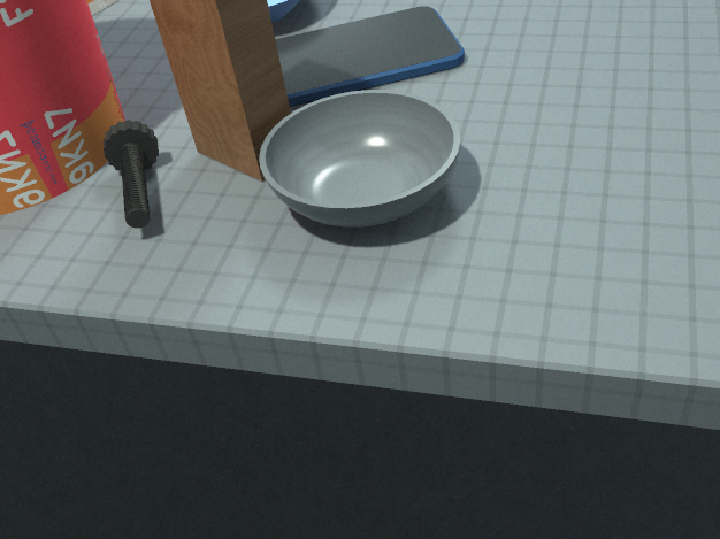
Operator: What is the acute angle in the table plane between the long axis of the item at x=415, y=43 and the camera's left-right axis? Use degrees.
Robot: 14 degrees
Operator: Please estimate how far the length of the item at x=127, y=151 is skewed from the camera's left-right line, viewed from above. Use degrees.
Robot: 76 degrees
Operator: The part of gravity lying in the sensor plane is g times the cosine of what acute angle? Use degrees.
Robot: 43 degrees
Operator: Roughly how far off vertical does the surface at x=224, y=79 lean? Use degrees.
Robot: 0 degrees
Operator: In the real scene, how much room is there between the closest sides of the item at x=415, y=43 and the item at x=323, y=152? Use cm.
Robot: 5.1 cm
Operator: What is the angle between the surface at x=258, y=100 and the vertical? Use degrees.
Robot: 0 degrees
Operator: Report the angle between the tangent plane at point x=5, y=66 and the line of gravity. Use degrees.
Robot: 2 degrees
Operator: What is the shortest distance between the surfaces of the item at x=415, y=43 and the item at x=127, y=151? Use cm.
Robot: 4.5 cm
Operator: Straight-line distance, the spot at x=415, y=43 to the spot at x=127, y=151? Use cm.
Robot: 19.0 cm
